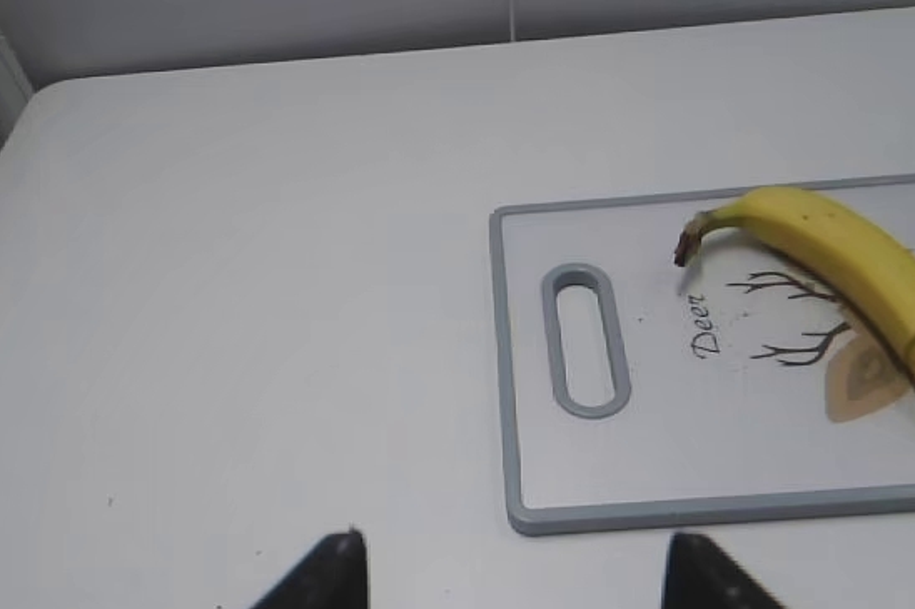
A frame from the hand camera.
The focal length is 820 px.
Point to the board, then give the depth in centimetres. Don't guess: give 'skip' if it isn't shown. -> <762, 503>, 37 cm
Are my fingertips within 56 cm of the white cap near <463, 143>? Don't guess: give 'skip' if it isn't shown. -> skip
